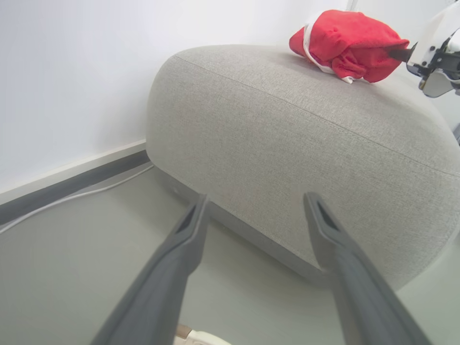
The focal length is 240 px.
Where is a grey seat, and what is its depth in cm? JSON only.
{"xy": [299, 139], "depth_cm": 32.3}
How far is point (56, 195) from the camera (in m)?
0.490
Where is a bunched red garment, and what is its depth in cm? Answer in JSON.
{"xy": [352, 42], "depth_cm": 34.0}
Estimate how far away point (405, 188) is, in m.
0.281
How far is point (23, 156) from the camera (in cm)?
41.5
